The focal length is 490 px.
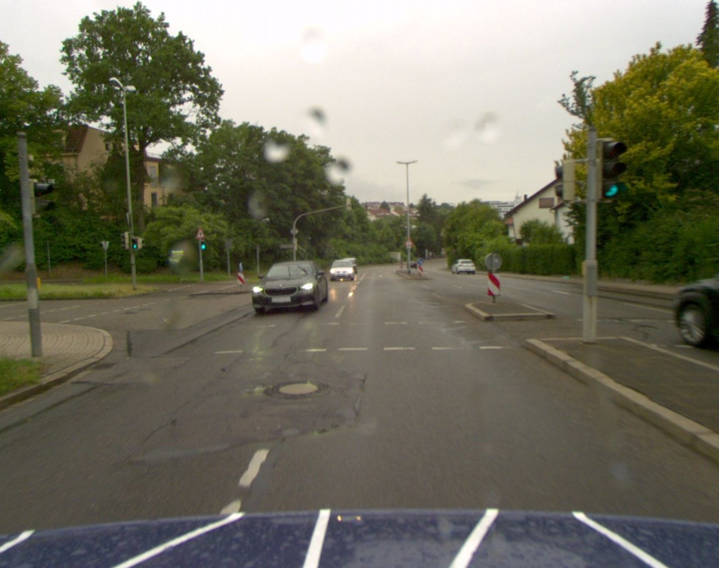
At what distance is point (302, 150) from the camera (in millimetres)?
57921

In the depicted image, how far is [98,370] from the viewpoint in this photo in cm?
782

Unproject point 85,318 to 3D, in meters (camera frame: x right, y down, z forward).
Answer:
(-8.75, 1.08, 15.21)

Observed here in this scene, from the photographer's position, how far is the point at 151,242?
117 ft

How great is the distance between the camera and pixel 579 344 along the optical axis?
8.71 m

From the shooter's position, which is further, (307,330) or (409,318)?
(409,318)

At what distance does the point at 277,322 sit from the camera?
12.9m

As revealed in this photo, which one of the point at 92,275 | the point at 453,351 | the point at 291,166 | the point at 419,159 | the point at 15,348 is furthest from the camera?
the point at 291,166

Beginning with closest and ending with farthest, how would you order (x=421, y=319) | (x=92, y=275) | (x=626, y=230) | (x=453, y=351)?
(x=453, y=351), (x=421, y=319), (x=626, y=230), (x=92, y=275)

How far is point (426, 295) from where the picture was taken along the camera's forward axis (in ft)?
61.0

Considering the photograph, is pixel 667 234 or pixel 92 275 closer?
pixel 667 234

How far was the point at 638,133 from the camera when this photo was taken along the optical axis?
23.0 m

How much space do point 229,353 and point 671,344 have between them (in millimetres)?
7601

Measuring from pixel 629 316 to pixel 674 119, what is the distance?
44.9 feet

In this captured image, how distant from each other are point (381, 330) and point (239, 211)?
45.3 m

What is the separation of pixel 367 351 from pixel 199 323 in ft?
21.8

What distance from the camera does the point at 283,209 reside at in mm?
55509

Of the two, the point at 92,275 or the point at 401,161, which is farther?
the point at 401,161

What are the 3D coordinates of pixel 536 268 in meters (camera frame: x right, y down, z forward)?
(13.38, -1.27, 38.91)

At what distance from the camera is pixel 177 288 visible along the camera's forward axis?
92.6 feet

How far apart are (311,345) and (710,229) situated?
17494mm

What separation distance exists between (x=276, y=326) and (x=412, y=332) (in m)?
3.42

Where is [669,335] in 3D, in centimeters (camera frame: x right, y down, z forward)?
(568, 93, 962)
